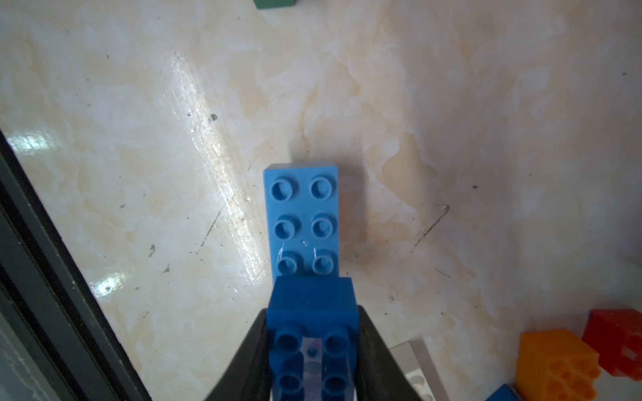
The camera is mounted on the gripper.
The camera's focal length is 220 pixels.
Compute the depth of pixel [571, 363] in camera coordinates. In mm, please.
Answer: Pixel [571, 363] sits 143 mm from the camera.
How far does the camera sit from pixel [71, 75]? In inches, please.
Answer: The distance between the lens and pixel [71, 75] is 4.7 in.
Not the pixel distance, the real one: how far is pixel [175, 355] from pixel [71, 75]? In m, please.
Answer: As the crow flies, pixel [175, 355] to pixel [71, 75] is 0.174 m.
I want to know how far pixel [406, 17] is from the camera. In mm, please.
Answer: In camera coordinates, pixel [406, 17] has a depth of 115 mm.
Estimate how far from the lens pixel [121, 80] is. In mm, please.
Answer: Pixel [121, 80] lies at roughly 121 mm from the camera.
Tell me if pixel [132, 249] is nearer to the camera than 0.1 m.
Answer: No
